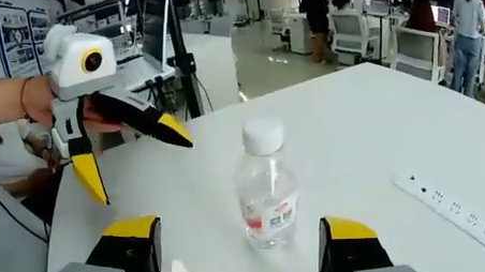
Q1. The gripper's maximum opening is 2 cm. Is the white cap located at (262, 133) too wide to go between the fingers?
A) Yes
B) No
A1. A

Q2. The bottle stays where it is. Does the white cap located at (262, 133) need to move up or down in the image to get there?
A) up
B) down
A2. B

